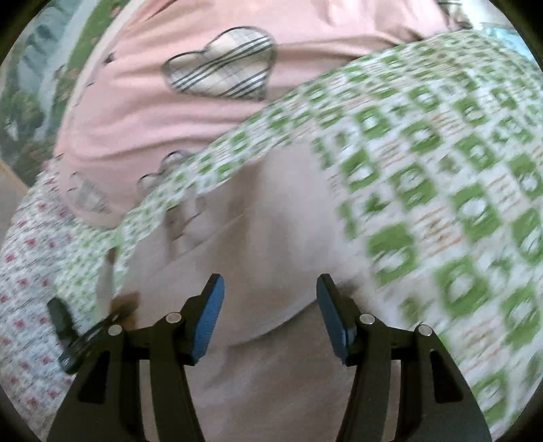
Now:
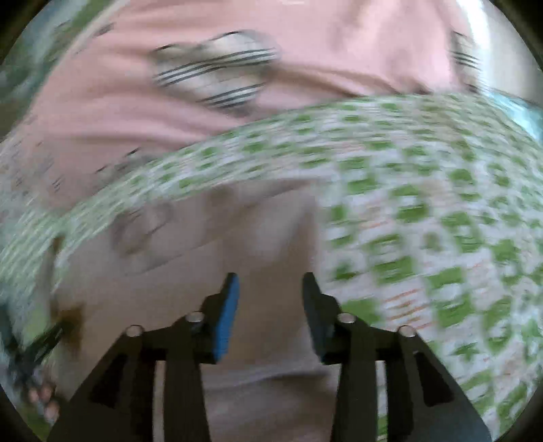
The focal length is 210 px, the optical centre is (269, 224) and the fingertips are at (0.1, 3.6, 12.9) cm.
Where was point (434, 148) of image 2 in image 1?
[435, 85]
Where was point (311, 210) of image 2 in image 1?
[332, 160]
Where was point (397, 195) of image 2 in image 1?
[410, 132]
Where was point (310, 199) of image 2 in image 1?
[329, 153]
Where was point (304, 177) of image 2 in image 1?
[322, 136]
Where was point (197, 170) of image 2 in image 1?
[233, 155]
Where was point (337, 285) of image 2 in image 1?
[372, 215]
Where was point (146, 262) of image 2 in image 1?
[189, 244]
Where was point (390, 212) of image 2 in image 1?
[406, 147]
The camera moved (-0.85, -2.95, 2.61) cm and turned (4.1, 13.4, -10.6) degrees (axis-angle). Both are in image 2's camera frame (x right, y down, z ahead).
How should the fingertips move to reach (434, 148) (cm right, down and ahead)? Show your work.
Same point in image 1: (435, 85)
Lens distortion: too large to triangulate
Depth by eye ≈ 18.4 cm
Right of the camera ≈ 20.3 cm
Down from the camera ≈ -9.3 cm
Offset = (right, down, depth) - fingertips = (20.3, -9.3, 18.4) - (0.1, 3.6, 12.9) = (20.2, -12.9, 5.5) cm
Between the fingers? no
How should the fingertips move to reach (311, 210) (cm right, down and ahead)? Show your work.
Same point in image 1: (332, 160)
Lens distortion: too large to triangulate
Depth by eye ≈ 17.6 cm
Right of the camera = (x - centre x) * depth / focal length = (311 - 269) * 17.6 / 210 = 3.5 cm
Down from the camera = (y - centre y) * depth / focal length = (210 - 224) * 17.6 / 210 = -1.2 cm
Offset = (right, down, depth) - fingertips = (3.5, -1.2, 17.6) - (0.1, 3.6, 12.9) = (3.4, -4.8, 4.7) cm
Between the fingers? no
